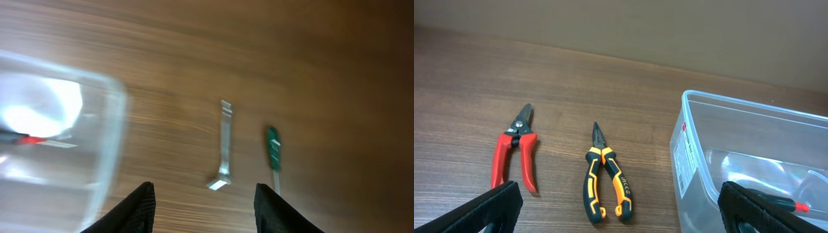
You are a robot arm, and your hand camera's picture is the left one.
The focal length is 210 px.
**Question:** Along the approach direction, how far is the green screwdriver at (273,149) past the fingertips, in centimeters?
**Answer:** 22.6 centimeters or so.

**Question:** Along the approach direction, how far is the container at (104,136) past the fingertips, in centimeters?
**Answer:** 20.8 centimeters or so.

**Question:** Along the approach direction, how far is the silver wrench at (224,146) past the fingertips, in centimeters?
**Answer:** 22.2 centimeters or so.

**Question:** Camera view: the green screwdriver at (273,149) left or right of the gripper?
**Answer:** Going by the photo, right.

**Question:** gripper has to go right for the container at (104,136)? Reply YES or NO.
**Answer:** NO.

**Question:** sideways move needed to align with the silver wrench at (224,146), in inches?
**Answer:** 1.2 inches to the right.

